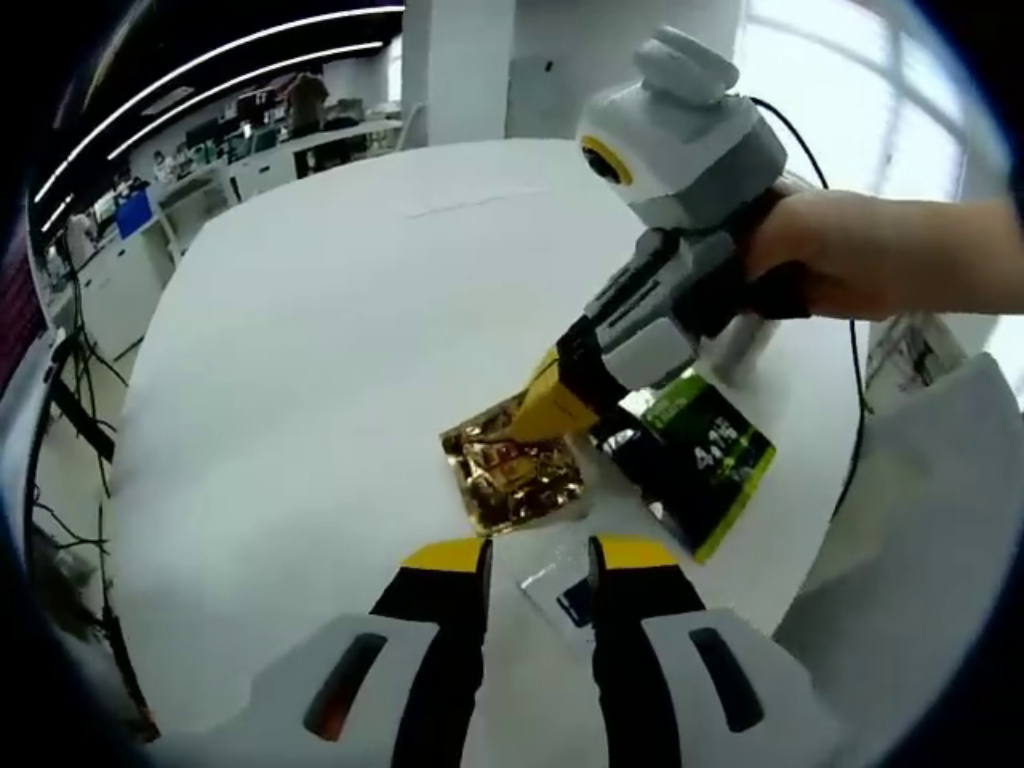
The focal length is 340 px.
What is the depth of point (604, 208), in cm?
49.3
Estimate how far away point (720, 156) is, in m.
0.077
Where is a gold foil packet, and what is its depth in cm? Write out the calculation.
Location: (514, 484)
Opposite edges: (484, 411), (538, 519)
Apparent span = sqrt((538 - 484)^2 + (519 - 411)^2) = 121 px
Real span ≈ 6.5 cm
Distance from the camera = focal length * real span / apparent span = 340 * 6.5 / 121 = 18.3 cm
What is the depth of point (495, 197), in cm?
49.1
